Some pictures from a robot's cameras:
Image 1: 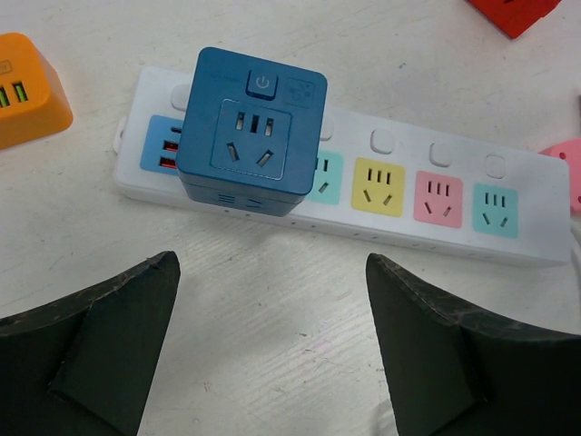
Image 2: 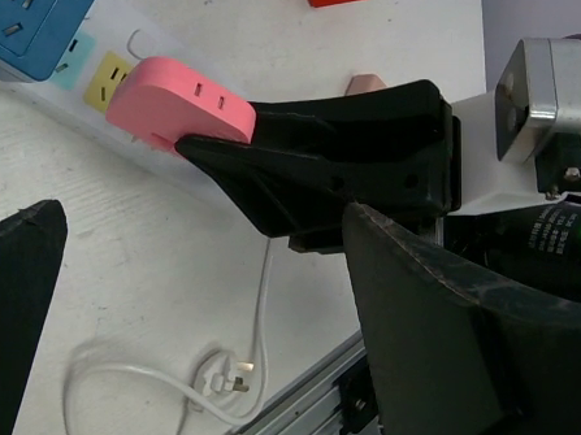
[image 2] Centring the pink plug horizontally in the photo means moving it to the right.
